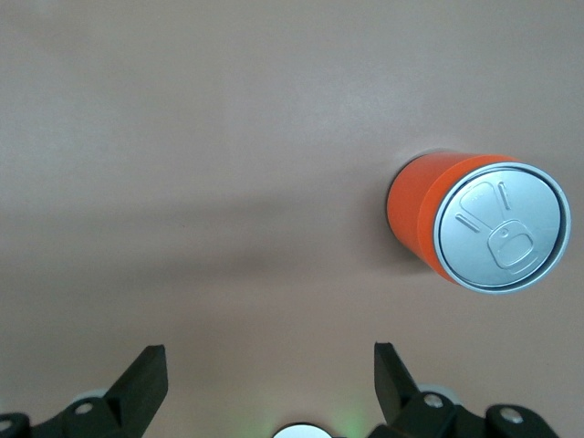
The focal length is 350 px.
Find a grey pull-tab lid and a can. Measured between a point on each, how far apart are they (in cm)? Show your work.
Grey pull-tab lid: pixel (502, 227), depth ≈ 42.4 cm
Can: pixel (485, 218), depth ≈ 42.3 cm
Difference in the image plane ≈ 2.3 cm
Depth difference = 42.4 - 42.3 = 0.1 cm
Straight-line distance = √(difference in the image plane² + depth difference²) = √(2.3² + 0.1²) = 2.3 cm
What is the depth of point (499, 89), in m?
0.578
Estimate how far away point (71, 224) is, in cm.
63.8
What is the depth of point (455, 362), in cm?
68.2
